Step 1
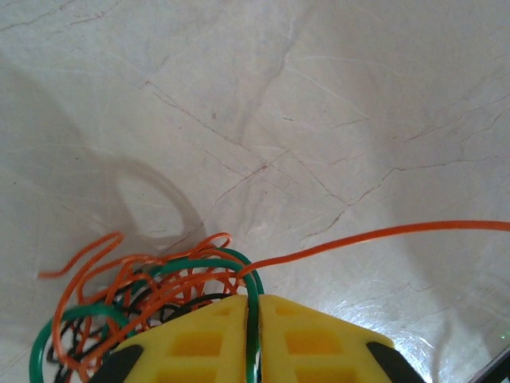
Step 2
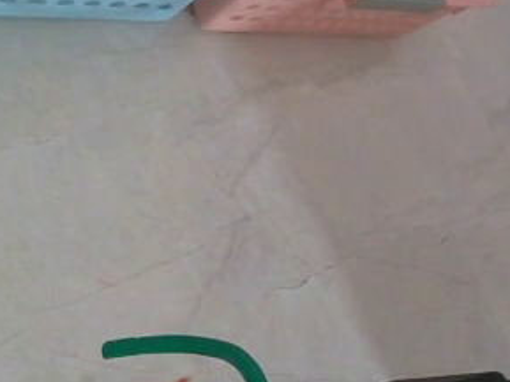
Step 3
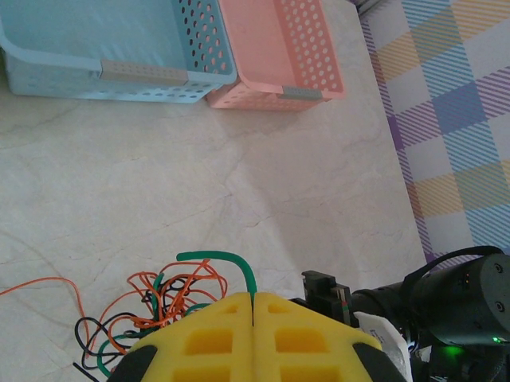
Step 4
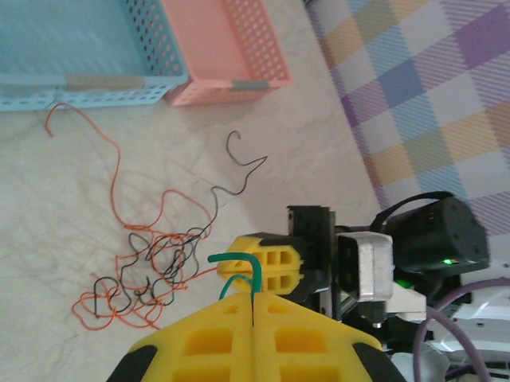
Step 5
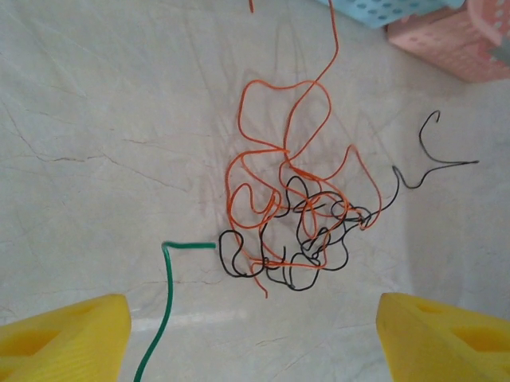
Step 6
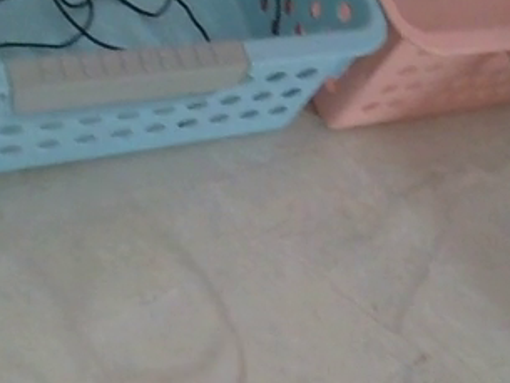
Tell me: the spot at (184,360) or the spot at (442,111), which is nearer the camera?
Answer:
the spot at (184,360)
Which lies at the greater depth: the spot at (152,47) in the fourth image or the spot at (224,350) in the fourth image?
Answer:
the spot at (152,47) in the fourth image
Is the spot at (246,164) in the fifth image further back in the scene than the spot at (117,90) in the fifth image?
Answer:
yes
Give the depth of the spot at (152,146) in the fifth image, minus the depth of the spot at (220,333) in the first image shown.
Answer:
0.144 metres
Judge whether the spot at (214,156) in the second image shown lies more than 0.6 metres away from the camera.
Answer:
no
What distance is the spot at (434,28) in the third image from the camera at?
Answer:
0.694 metres
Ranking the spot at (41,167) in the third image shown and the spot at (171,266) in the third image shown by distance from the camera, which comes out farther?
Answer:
the spot at (171,266) in the third image shown
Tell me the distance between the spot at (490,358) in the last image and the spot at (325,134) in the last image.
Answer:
0.133 metres
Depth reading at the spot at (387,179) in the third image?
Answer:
0.658 metres
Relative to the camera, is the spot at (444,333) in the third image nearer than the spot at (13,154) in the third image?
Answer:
yes
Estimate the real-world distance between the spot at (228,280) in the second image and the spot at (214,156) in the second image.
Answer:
0.074 metres
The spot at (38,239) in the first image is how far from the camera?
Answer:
0.106 metres
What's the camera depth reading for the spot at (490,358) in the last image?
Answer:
0.305 metres
